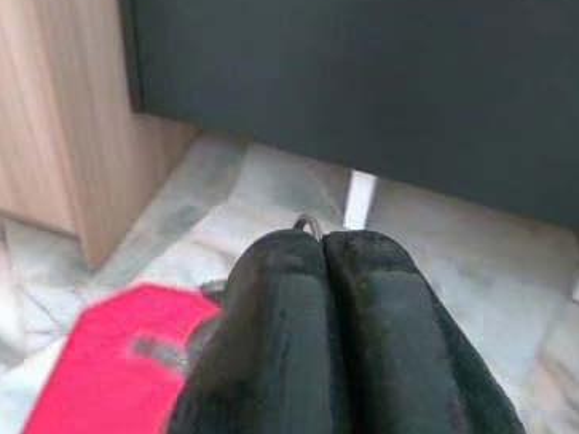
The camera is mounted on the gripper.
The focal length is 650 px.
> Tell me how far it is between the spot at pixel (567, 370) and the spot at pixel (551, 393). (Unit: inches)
around 2.1 in
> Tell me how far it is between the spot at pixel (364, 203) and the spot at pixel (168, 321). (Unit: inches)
around 27.3 in
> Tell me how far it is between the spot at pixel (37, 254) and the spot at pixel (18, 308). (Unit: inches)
around 4.5 in
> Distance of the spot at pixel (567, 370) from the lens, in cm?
around 99.1 cm
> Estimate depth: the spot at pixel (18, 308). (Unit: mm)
around 992 mm
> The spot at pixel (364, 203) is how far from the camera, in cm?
around 111.5 cm
